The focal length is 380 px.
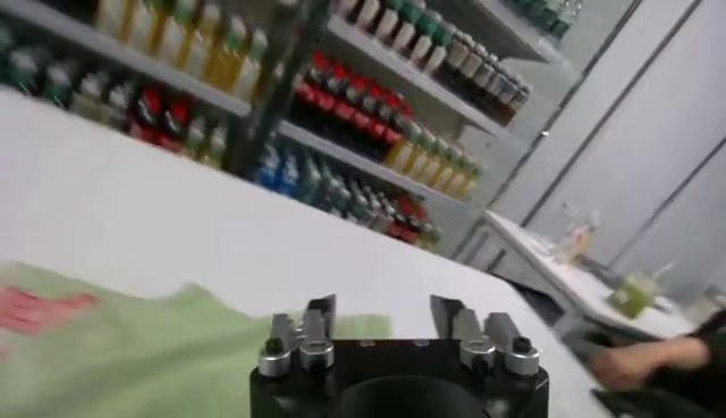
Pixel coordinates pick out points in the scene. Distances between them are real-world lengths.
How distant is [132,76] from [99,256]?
3.805 feet

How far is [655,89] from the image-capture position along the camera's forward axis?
7.710 ft

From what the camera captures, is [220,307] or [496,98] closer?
[220,307]

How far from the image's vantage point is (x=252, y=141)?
44.10 inches

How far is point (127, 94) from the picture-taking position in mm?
1096

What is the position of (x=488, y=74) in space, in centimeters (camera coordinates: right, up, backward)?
(46.6, 52.3, -138.8)

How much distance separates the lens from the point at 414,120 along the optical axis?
1573mm

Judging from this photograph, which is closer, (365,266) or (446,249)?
(365,266)

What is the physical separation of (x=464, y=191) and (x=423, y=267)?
3.317 ft

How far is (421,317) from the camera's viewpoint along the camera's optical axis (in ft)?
1.614

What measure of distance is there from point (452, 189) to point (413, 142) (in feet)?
0.949

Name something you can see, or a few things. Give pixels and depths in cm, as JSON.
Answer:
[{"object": "green fabric", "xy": [136, 353], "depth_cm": 24.6}]

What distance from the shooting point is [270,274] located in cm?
39.7

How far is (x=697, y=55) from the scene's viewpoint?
7.569 ft

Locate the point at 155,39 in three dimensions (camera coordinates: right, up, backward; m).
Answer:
(-0.569, 0.481, -1.018)

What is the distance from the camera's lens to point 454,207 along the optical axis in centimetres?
157.9

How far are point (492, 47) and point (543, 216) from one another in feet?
4.685

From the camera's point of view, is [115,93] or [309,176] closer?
[115,93]
